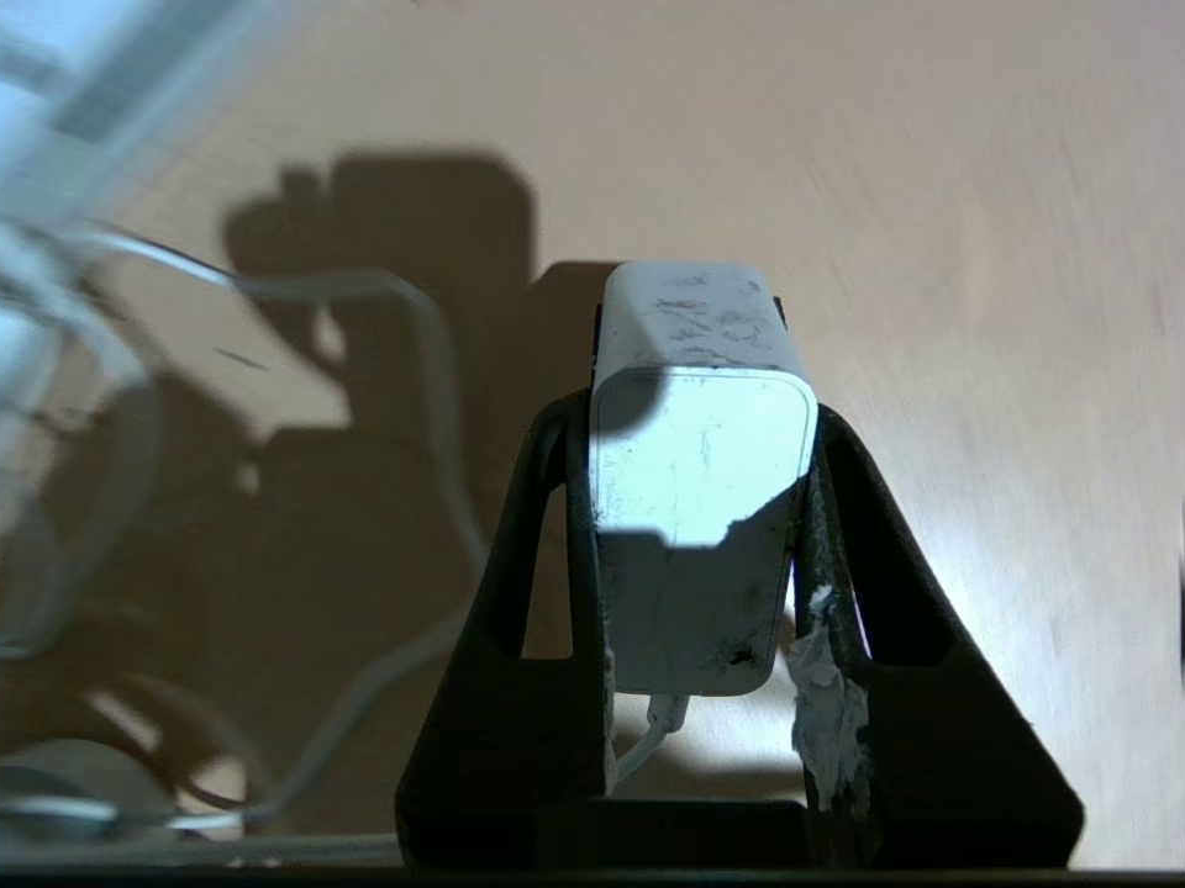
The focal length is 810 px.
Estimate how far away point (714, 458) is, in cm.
10.7
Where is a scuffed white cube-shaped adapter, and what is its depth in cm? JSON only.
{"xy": [701, 396], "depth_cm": 10.3}
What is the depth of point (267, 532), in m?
0.21
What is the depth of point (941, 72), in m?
0.21
